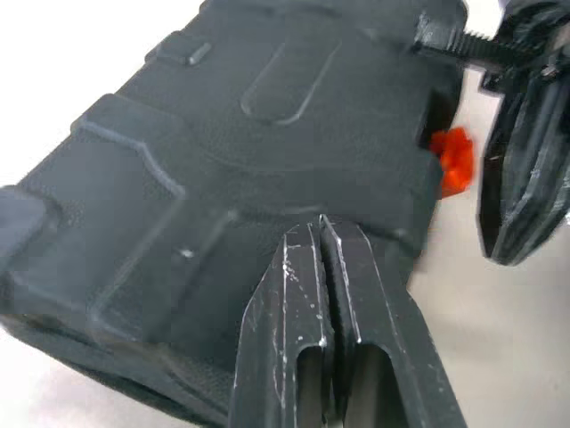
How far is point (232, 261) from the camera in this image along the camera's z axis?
0.095 meters

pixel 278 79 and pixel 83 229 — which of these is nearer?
pixel 83 229

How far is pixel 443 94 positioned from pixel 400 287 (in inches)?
4.31

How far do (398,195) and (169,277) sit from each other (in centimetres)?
7.2

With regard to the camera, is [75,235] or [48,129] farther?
[48,129]

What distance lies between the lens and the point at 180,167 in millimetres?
111

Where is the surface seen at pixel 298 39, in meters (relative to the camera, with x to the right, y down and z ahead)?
(0.007, -0.077, 0.155)

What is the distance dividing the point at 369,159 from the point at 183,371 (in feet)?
0.278

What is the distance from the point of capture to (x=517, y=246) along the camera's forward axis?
0.123 m

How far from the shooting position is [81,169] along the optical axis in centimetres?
10.8

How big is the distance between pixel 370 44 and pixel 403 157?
6.7cm

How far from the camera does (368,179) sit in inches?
4.50

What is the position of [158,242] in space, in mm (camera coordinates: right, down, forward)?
(-34, 8, 96)

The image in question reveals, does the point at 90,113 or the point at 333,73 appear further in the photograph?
the point at 333,73

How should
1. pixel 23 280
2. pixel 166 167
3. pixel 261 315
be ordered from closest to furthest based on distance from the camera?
pixel 261 315
pixel 23 280
pixel 166 167

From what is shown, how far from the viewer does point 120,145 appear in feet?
0.374

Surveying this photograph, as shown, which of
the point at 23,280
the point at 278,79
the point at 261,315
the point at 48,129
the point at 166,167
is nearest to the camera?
the point at 261,315

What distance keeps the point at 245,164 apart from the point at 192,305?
4.9 cm

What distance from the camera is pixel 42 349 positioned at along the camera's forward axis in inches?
4.42

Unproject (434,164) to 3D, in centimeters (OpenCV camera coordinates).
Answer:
(5.2, -1.7, 12.1)

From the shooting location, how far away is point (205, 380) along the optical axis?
8.1 centimetres

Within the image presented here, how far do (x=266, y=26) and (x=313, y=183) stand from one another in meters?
0.091

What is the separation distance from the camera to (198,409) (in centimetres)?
10.2
